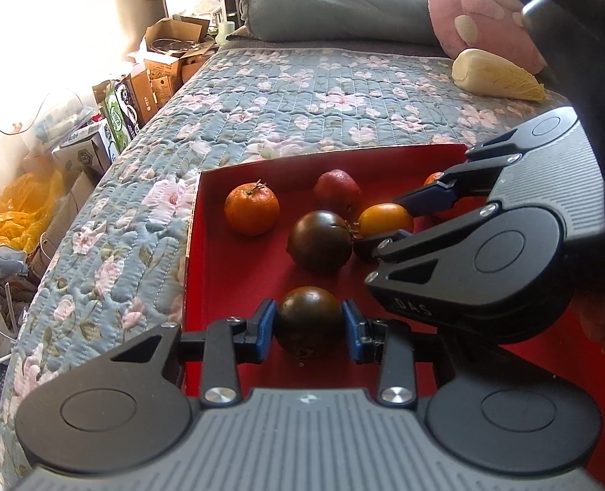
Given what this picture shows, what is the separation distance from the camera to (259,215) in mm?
199

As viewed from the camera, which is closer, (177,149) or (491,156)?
(491,156)

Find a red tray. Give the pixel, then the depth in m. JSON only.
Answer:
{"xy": [236, 273], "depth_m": 0.191}

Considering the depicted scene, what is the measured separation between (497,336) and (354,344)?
55 mm

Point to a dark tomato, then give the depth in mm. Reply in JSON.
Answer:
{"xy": [310, 319], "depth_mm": 133}

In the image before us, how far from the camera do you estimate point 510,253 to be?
0.068m

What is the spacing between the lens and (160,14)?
4.746 feet

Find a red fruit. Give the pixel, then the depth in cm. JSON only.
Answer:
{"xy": [335, 186], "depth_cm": 20.8}

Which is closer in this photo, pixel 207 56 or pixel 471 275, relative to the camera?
pixel 471 275

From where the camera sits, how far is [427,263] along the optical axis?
0.335 ft

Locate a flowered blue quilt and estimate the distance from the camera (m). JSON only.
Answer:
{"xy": [310, 94], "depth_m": 0.371}

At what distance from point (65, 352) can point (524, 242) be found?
248mm

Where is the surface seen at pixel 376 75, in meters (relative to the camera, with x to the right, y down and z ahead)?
(0.121, -0.279, 0.425)

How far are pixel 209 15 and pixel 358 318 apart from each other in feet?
8.205

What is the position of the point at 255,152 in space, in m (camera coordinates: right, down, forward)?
(-0.046, -0.091, 0.284)

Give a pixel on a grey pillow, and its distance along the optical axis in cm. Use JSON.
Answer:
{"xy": [333, 14], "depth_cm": 52.3}

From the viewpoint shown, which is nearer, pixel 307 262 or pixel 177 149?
pixel 307 262

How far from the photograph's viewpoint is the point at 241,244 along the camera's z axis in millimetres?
207

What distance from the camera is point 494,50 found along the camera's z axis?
425 millimetres

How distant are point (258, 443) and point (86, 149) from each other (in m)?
1.008

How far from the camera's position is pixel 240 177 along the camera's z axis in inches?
8.87

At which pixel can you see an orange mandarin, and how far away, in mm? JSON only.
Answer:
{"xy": [250, 207], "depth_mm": 197}

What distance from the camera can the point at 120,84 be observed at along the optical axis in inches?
41.12
